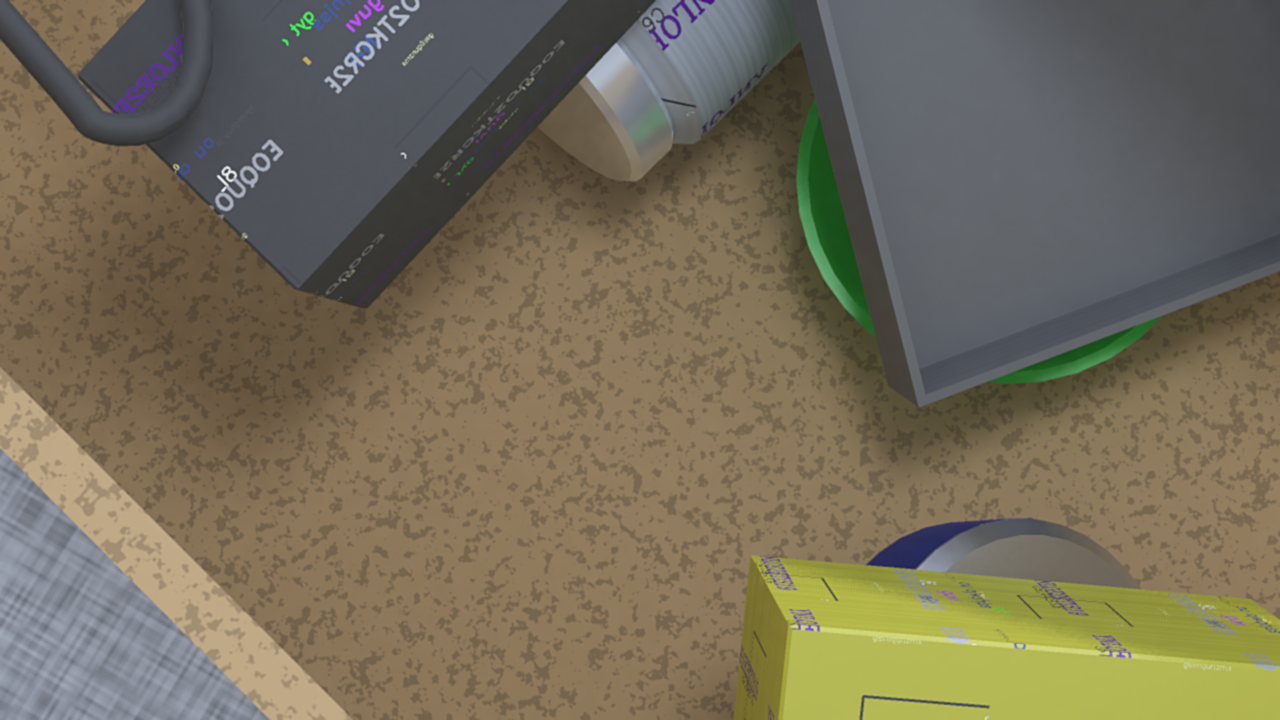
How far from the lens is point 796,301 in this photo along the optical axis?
2.412 feet

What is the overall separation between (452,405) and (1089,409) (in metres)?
0.168

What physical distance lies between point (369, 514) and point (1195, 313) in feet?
0.740

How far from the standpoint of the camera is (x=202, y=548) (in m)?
0.719

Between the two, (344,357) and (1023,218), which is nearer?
(1023,218)

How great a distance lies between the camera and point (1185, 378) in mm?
731

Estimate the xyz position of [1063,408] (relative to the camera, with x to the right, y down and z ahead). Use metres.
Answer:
(0.112, 0.013, 0.729)

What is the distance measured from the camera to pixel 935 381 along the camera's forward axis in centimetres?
67.8

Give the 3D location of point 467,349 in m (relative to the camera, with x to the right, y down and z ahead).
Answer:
(-0.046, -0.003, 0.732)

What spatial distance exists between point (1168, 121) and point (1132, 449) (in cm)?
9.1

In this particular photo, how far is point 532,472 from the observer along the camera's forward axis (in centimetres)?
72.4

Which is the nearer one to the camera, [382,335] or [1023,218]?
[1023,218]

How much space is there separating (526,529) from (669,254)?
0.083 m

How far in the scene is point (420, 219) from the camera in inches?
25.13

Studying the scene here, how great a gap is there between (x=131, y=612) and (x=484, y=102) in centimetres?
19.4

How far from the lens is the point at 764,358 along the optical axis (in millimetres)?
732

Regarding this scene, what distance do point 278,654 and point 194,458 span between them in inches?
9.29

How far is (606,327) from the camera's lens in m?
0.733

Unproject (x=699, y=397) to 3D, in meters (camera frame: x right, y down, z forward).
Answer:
(0.016, 0.010, 0.729)

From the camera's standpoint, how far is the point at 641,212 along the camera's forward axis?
0.740 metres
